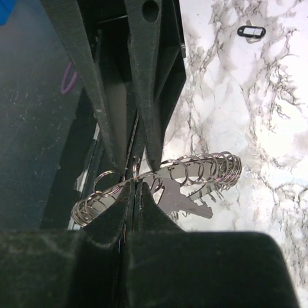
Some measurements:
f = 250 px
In this wrist-cam shot, is the black tag at (251, 31) right of the fingers? -> yes
How far should the end effector advance along its axis to be level with the black tag at (251, 31) (millimeters)? -> 373 millimetres
